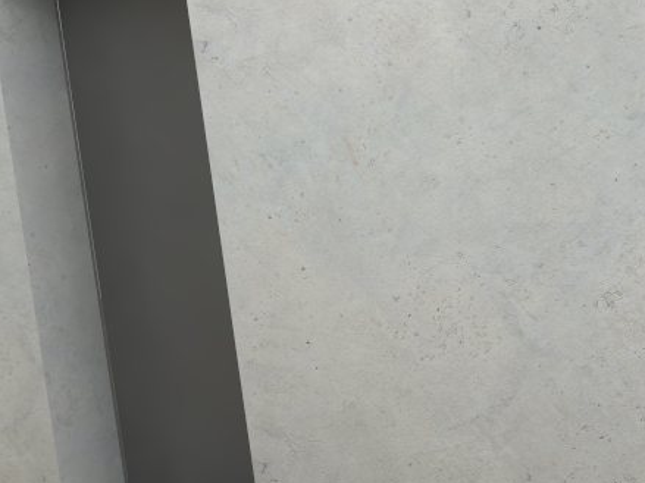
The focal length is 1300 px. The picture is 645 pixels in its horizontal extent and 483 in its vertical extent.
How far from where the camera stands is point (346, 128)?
172 inches

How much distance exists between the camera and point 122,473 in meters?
5.53

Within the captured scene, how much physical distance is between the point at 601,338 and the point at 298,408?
3.81 feet

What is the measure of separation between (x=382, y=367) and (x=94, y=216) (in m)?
1.59

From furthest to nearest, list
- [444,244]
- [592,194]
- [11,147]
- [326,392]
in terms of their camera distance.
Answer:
[11,147]
[326,392]
[444,244]
[592,194]

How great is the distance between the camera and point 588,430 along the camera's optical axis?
4.06 meters

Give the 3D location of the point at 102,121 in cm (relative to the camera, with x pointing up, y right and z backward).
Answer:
(48, -87, -533)

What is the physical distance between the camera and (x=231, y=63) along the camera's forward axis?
15.0 feet

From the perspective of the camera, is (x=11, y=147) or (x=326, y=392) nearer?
(x=326, y=392)

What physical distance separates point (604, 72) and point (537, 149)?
0.33m

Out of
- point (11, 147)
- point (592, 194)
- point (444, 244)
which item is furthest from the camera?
point (11, 147)

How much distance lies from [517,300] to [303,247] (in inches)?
31.6

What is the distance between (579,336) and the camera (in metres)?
4.03

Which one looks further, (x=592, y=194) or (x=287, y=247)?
(x=287, y=247)

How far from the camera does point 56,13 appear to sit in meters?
5.38

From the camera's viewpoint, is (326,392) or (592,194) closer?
(592,194)

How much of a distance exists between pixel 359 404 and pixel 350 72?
44.3 inches

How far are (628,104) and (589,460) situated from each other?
1.13 meters

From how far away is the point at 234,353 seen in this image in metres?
5.16

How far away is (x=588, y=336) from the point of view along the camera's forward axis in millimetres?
4010

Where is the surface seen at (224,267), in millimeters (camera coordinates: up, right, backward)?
(-100, -373, -5126)

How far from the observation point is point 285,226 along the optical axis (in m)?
4.53

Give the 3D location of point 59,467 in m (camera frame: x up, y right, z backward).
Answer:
(-0.87, -1.00, -5.23)
